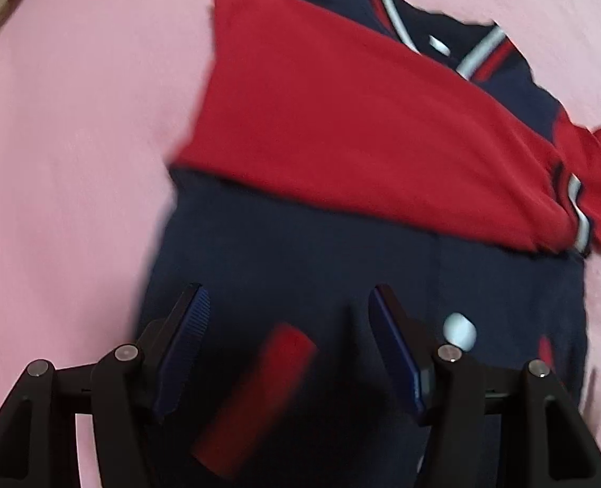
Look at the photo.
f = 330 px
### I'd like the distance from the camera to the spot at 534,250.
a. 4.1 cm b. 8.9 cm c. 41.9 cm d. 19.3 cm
d

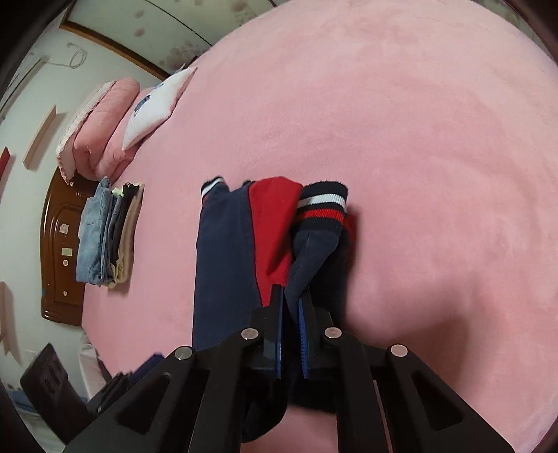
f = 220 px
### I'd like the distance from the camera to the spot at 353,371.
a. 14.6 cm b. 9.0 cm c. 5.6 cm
c

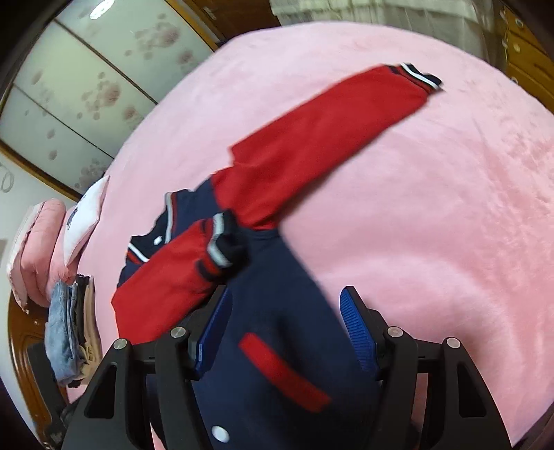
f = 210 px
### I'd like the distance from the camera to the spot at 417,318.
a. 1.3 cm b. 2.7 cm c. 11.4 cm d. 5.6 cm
c

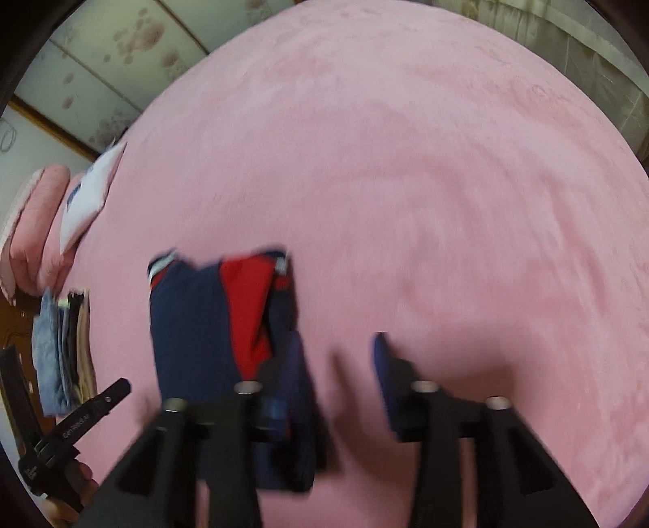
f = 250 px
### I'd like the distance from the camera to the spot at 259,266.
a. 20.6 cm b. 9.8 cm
a

